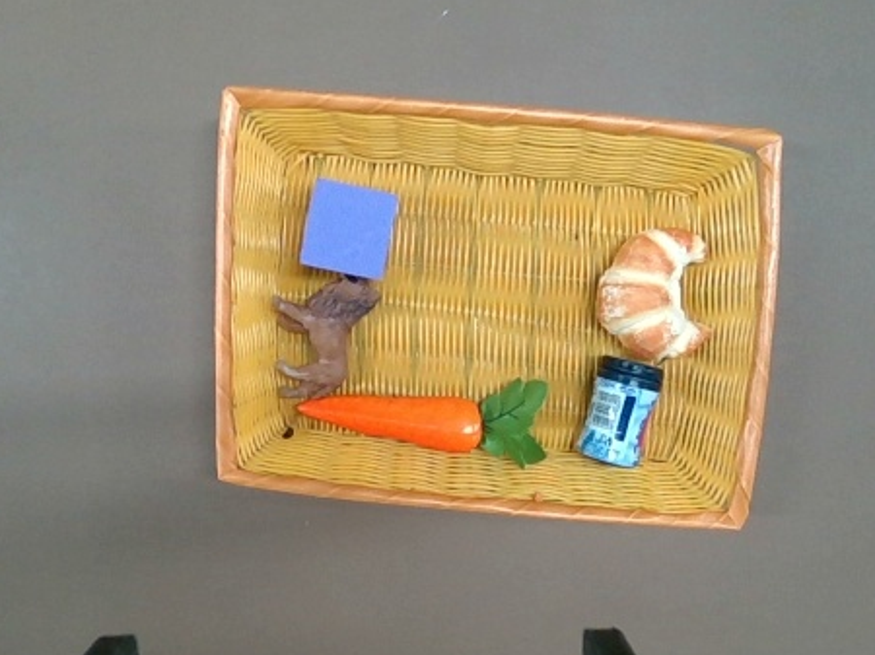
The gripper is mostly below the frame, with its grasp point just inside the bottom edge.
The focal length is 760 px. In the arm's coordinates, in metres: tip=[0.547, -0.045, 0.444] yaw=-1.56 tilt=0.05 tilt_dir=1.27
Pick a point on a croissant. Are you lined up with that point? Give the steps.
Croissant: at (640, 286)
Where the gripper would land: (421, 387)
Gap right in the picture: about 0.162 m
Gap up in the picture: about 0.077 m
Picture right, in the arm's axes = (cos(yaw), sin(yaw)) = (cos(-1.56), sin(-1.56)) = (0.011, -1.000)
Picture up, in the arm's axes = (-sin(yaw), cos(yaw)) = (1.000, 0.011)
Move = gap right * picture right + gap up * picture up = 0.162 * (0.011, -1.000) + 0.077 * (1.000, 0.011) = (0.079, -0.161) m
Target = tip + move = (0.547, -0.045) + (0.079, -0.161) = (0.626, -0.206) m
Distance to move = sqrt(0.079^2 + (-0.161)^2) = 0.179 m
Lined up (within 0.02 m)? 0.179 >= 0.02, so no
